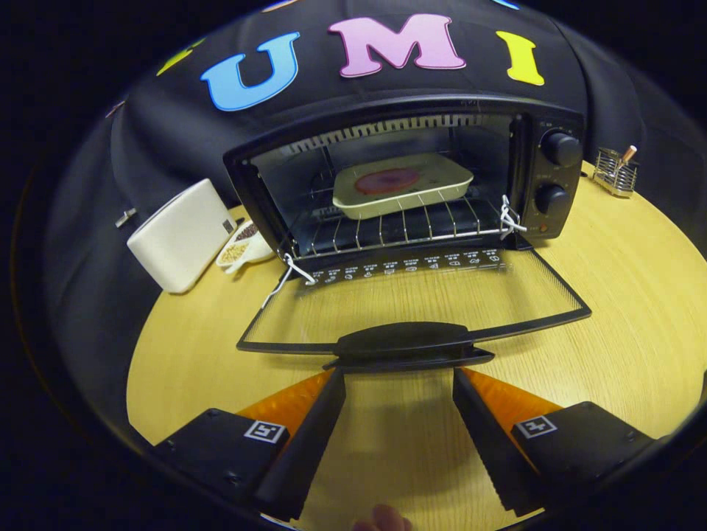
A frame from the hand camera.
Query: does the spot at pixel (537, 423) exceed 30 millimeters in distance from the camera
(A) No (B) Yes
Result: (B)
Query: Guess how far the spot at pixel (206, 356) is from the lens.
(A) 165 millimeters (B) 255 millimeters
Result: (B)
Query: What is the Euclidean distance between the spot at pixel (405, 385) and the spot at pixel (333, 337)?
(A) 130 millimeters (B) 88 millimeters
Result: (B)
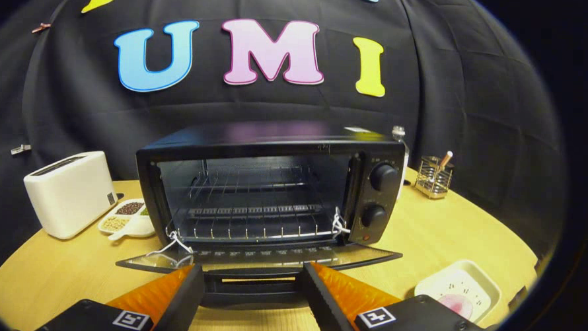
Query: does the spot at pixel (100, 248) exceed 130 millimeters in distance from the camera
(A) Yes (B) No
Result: (A)
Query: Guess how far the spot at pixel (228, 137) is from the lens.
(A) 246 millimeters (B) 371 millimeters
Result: (A)
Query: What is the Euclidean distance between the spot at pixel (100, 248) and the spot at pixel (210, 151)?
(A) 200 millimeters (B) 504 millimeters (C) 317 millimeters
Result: (C)
